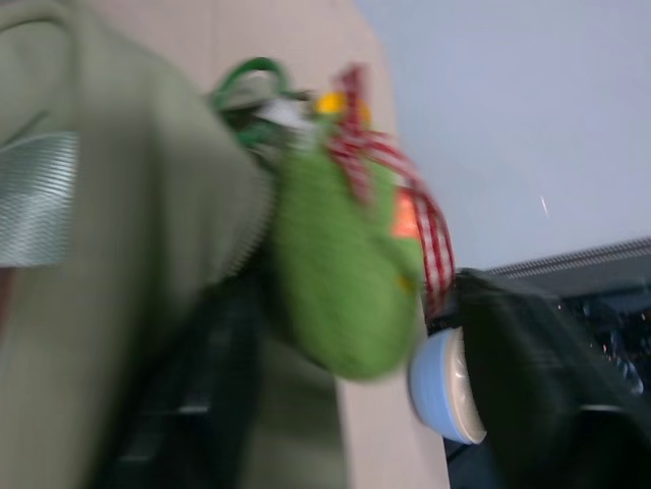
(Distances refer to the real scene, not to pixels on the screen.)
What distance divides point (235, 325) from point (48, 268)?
3.2 centimetres

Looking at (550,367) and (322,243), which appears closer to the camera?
(550,367)

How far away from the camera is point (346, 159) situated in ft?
0.300

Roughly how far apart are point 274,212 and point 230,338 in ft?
0.114

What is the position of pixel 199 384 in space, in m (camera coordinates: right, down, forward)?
(-0.019, 0.022, 0.061)

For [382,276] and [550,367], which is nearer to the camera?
[550,367]

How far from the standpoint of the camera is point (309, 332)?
8.8cm

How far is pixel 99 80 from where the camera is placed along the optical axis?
78 millimetres

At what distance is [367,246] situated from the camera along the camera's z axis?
9.0 centimetres

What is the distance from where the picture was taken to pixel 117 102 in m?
0.078

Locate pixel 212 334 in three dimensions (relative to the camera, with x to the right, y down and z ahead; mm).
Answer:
(-19, 16, 70)

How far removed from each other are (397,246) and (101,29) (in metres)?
0.079

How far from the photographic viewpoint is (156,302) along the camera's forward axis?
0.241ft

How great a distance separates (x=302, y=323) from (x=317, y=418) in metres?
0.031

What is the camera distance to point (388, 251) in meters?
0.091

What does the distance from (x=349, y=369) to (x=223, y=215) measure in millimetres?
43

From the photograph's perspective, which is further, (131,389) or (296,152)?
(296,152)

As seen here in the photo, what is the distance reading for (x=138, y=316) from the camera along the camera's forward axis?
0.070 m

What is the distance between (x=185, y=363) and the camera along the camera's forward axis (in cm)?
6.5

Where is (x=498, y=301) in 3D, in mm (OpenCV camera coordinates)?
(34, 11, 77)

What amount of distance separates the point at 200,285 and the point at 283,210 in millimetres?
25
